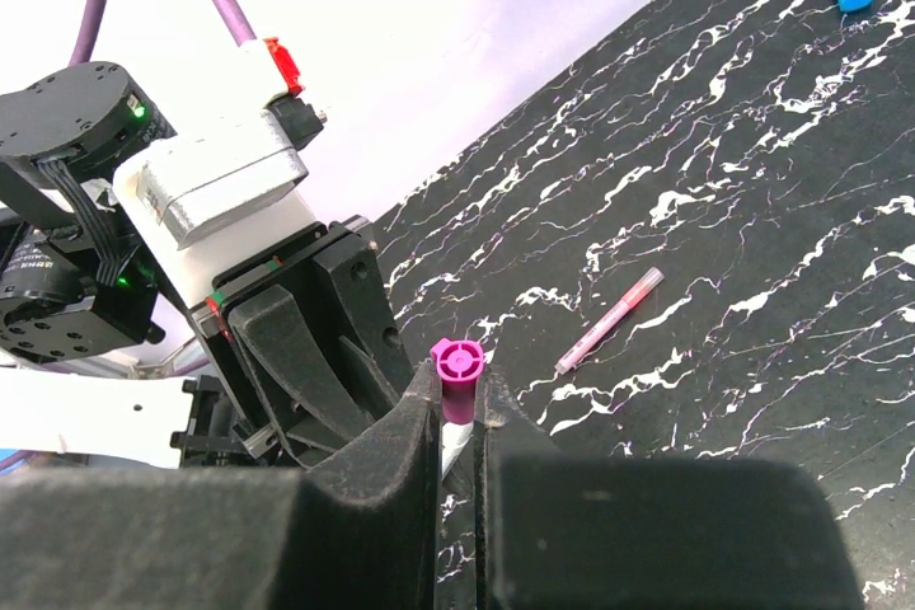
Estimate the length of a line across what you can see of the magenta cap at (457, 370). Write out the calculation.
Physical size ≈ 2.1 cm
Endpoints: (457, 341), (457, 423)
Apparent size = 423 - 341 = 82 px
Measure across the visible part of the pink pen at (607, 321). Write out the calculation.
Physical size ≈ 12.0 cm
Endpoints: (557, 371), (658, 272)
Apparent size = sqrt((658 - 557)^2 + (371 - 272)^2) = 141 px
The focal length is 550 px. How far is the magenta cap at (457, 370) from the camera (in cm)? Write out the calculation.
Distance = focal length * physical size / apparent size = 550 * 2.1 / 82 = 14.1 cm
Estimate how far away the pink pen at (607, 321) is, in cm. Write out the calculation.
Distance = focal length * physical size / apparent size = 550 * 12.0 / 141 = 46.8 cm
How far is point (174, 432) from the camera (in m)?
0.426
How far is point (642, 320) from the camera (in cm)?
45.8
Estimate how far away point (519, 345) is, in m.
0.506
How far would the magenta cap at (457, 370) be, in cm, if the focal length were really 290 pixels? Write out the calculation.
Distance = focal length * physical size / apparent size = 290 * 2.1 / 82 = 7.4 cm
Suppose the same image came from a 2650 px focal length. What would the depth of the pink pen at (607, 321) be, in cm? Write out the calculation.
Distance = focal length * physical size / apparent size = 2650 * 12.0 / 141 = 225.5 cm
